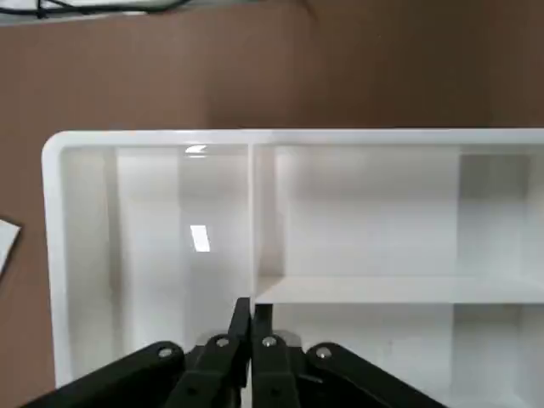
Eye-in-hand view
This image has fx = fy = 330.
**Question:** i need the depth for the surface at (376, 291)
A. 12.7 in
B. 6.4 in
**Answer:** B

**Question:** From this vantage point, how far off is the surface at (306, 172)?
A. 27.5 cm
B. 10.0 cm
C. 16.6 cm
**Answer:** C

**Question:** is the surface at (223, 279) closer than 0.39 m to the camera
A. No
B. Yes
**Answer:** B

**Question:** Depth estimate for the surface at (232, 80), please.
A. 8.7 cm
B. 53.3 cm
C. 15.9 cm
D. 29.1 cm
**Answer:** D

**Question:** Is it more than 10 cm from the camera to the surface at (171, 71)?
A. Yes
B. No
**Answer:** A

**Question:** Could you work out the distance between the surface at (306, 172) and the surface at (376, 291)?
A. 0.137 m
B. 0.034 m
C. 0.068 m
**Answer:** C

